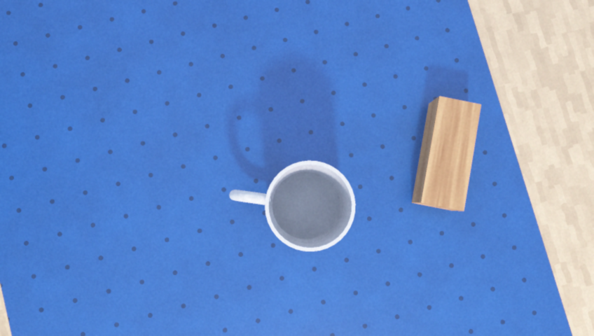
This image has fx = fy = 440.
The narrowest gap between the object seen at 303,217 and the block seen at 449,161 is 7.6 cm.
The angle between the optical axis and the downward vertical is 5°.
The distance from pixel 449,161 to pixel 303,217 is 16.1 cm.
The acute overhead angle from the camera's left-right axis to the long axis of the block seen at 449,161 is 79°.
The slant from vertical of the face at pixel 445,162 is 90°.
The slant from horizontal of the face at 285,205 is 0°.
